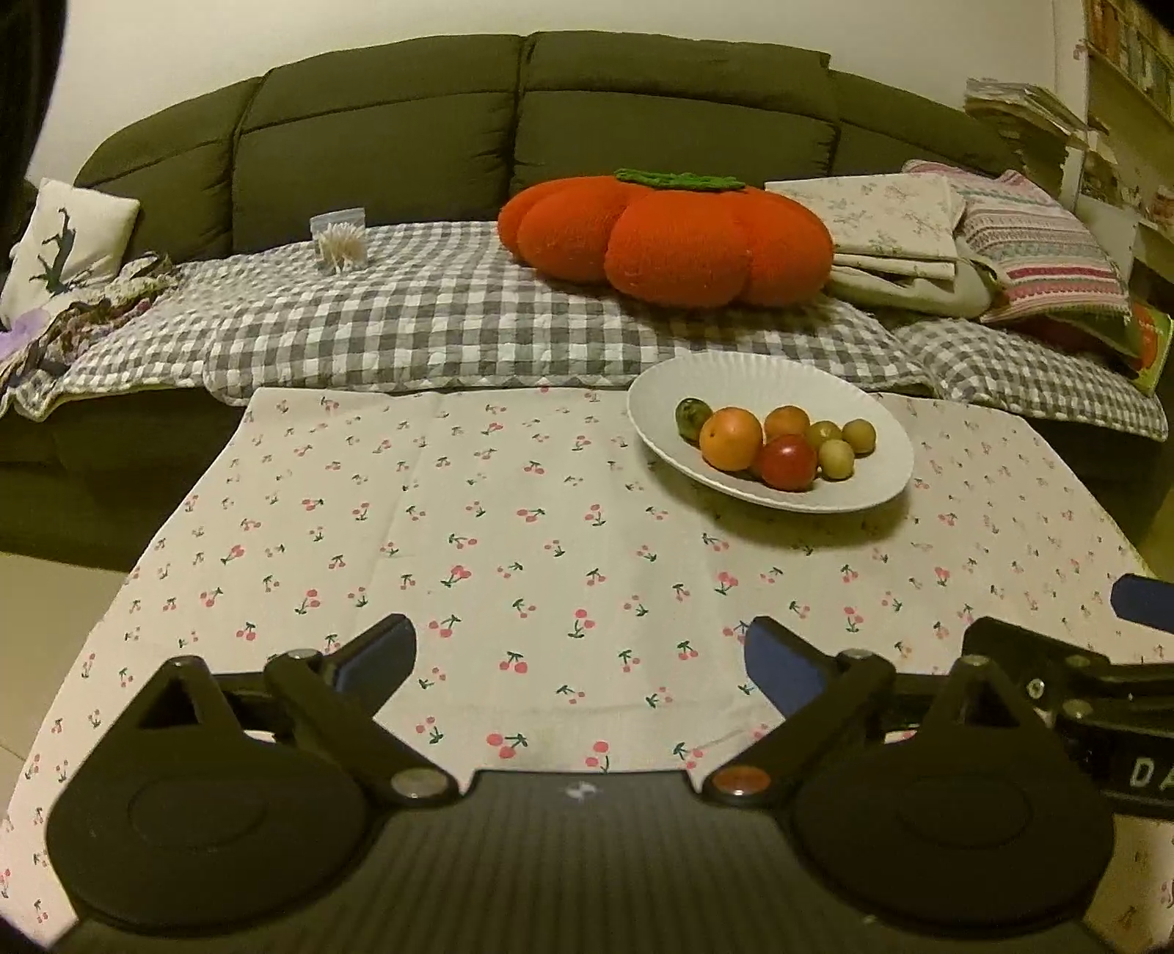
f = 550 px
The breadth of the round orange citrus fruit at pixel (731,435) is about 3.9 cm.
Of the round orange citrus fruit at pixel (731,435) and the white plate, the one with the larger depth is the white plate.
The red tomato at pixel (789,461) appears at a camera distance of 32.7 cm.
